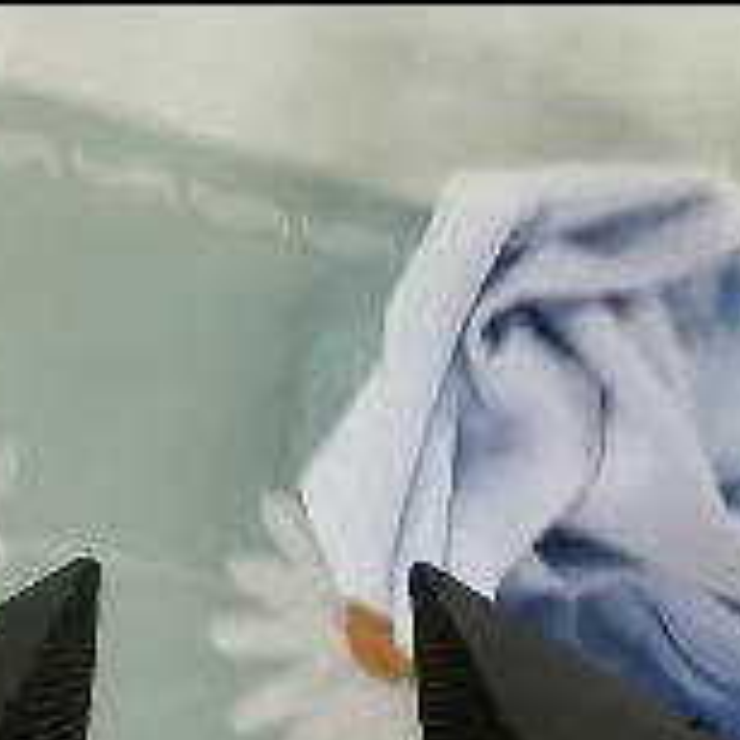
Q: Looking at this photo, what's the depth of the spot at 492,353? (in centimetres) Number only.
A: 36.9
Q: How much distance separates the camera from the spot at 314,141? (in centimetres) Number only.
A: 35.4
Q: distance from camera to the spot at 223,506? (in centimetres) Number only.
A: 33.5
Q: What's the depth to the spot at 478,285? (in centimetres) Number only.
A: 36.5
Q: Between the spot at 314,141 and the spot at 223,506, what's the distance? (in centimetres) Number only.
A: 11.4
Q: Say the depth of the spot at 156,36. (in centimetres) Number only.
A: 34.0
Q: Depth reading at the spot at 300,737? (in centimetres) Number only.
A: 34.0
